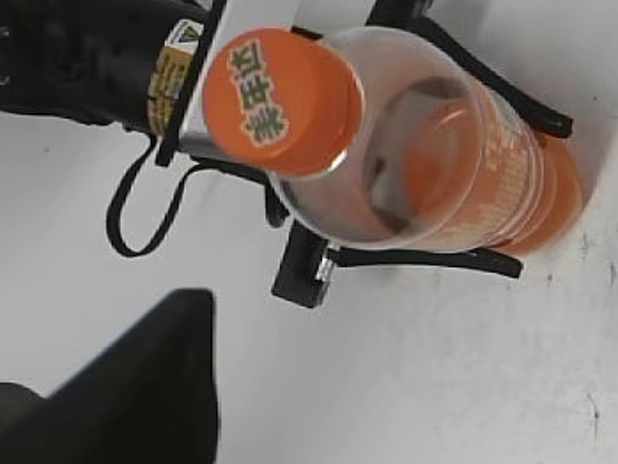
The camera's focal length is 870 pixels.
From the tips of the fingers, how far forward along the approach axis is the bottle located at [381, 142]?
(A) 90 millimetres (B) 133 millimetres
(A)
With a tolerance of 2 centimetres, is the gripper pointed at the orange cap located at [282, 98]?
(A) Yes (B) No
(B)
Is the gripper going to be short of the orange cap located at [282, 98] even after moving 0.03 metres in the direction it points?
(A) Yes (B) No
(A)
